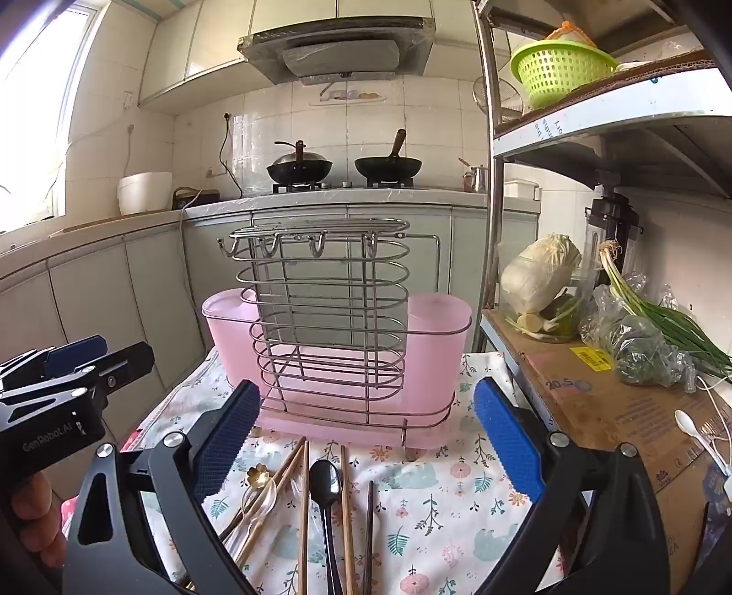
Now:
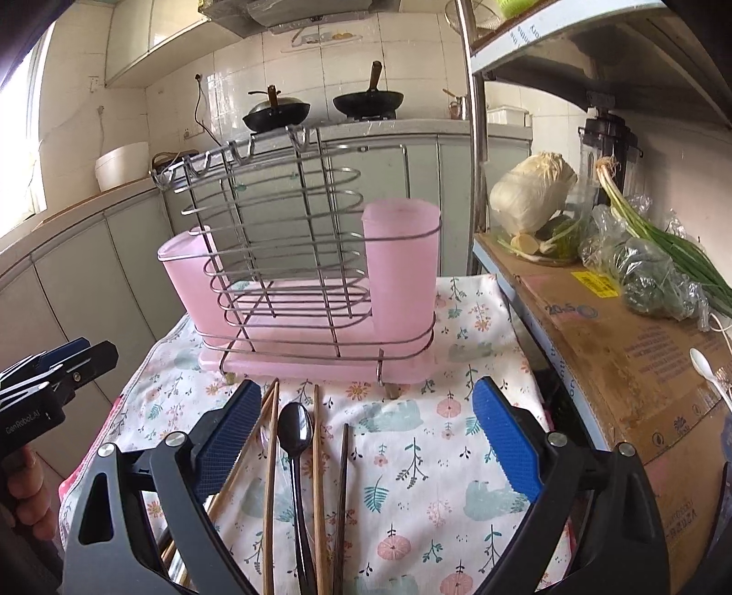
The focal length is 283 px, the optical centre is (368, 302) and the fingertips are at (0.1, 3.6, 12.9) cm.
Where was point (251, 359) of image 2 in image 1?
[282, 417]
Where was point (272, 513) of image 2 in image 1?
[306, 557]
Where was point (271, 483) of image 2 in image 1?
[305, 531]
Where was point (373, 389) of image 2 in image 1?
[394, 452]
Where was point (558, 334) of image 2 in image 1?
[556, 407]
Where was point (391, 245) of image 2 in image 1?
[429, 338]
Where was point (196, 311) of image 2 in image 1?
[231, 367]
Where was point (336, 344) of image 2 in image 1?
[368, 413]
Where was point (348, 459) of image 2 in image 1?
[373, 511]
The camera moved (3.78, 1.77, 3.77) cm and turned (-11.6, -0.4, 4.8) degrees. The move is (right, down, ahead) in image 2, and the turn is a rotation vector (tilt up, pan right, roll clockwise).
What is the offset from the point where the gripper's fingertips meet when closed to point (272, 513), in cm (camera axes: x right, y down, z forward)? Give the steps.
Match in image 1: (306, 557)
Lens distortion: too large to triangulate
Estimated depth ≈ 15.6 cm
Right of the camera ≈ -7.1 cm
Down from the camera ≈ 15.6 cm
From the fingertips = (right, down, depth) − fingertips = (-7.1, 15.6, 15.6) − (0.1, 3.6, 12.9) = (-7.2, 12.0, 2.7) cm
If I closed now, would that point be between the fingertips? no
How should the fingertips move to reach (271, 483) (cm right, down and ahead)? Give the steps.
Match in image 1: (305, 531)
Lens distortion: too large to triangulate
Estimated depth ≈ 17.6 cm
Right of the camera ≈ -7.4 cm
Down from the camera ≈ 14.0 cm
From the fingertips = (right, down, depth) − fingertips = (-7.4, 14.0, 17.6) − (0.1, 3.6, 12.9) = (-7.5, 10.4, 4.7) cm
If I closed now, would that point be between the fingertips? no
